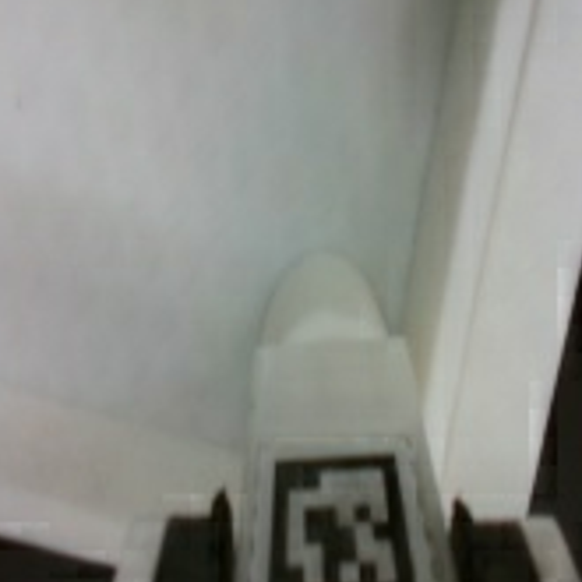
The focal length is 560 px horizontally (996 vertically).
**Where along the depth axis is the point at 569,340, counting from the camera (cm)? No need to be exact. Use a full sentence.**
The distance between the lens and the point at 569,340 is 15 centimeters.

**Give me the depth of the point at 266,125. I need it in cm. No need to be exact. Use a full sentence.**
The z-distance from the camera to the point at 266,125 is 13 centimeters.

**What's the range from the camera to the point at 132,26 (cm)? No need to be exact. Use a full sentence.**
The distance between the lens and the point at 132,26 is 13 centimeters.

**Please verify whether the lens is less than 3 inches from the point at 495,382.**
No

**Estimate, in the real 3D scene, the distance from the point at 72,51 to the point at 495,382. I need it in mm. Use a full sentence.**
Taking depth into account, the point at 72,51 and the point at 495,382 are 103 millimeters apart.

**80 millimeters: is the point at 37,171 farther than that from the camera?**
Yes

